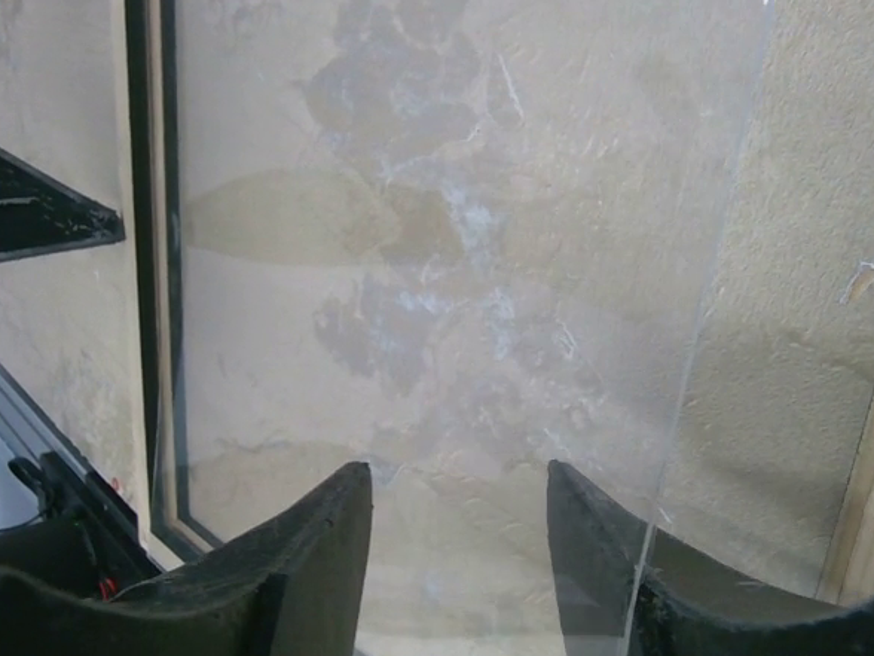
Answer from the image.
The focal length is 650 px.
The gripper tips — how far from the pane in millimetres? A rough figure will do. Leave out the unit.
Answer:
99
